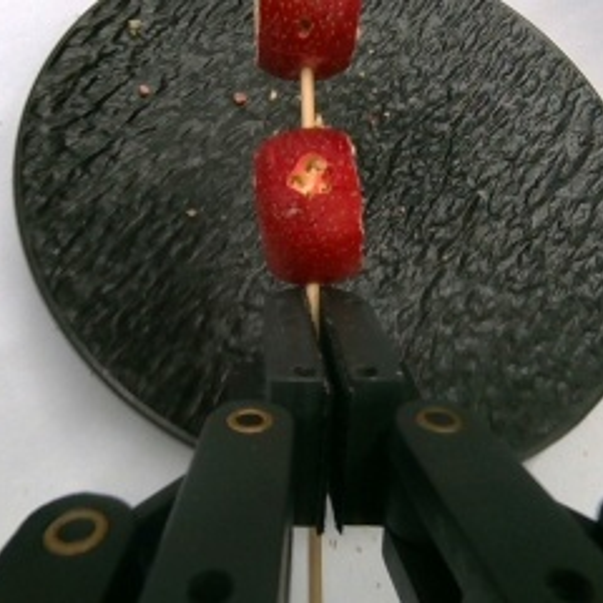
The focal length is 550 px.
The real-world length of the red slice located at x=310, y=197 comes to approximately 26 mm.
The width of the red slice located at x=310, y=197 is 17 mm.
